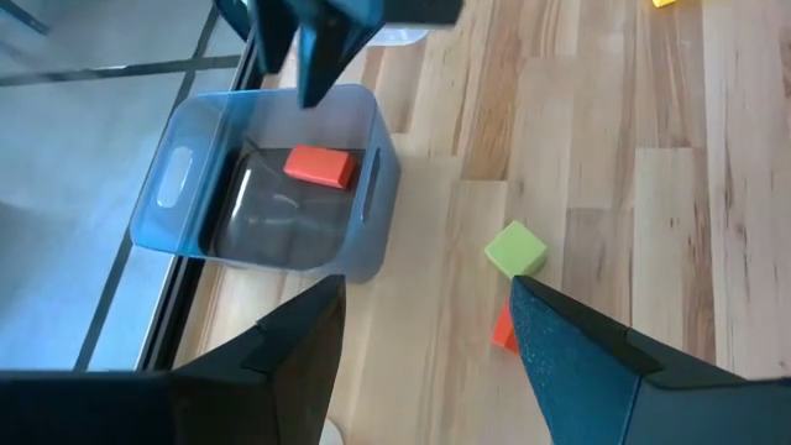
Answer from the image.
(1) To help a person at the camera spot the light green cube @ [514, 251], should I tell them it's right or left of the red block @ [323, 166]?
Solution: right
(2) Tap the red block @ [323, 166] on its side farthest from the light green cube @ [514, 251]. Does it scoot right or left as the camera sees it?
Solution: right
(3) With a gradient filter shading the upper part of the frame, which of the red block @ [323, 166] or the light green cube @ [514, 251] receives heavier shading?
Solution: the red block
